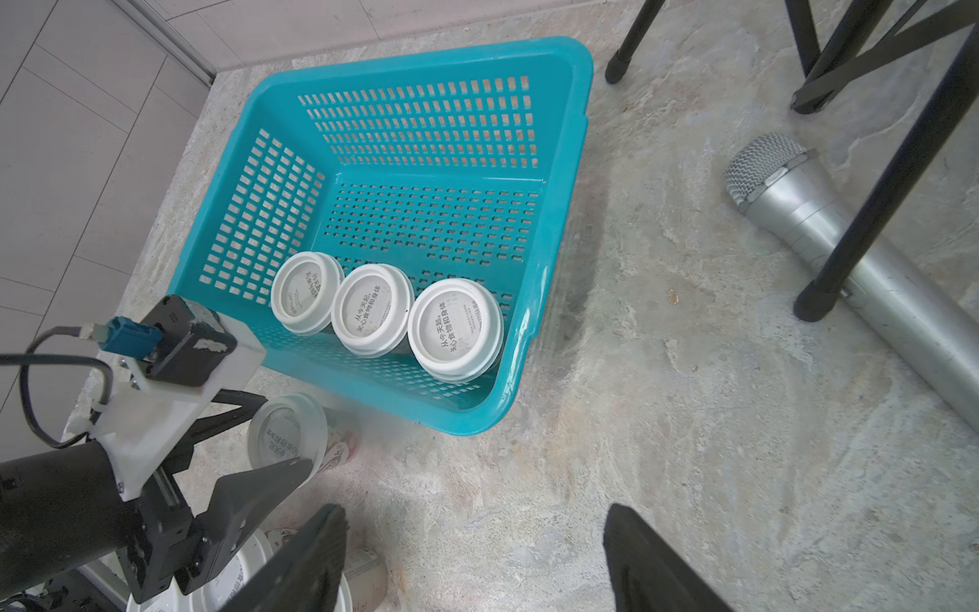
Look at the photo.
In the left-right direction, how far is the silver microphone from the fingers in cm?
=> Right by 20.3 cm.
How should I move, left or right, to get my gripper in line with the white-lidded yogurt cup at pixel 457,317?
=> Left.
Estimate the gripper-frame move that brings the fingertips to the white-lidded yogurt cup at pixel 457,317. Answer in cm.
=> Left by 1.6 cm / down by 2.3 cm / forward by 16.8 cm.
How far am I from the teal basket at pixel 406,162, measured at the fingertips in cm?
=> 37.0 cm.
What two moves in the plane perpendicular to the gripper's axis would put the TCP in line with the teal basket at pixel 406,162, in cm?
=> Left by 8.1 cm / up by 6.6 cm.
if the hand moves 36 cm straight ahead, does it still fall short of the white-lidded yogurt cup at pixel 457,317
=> No.
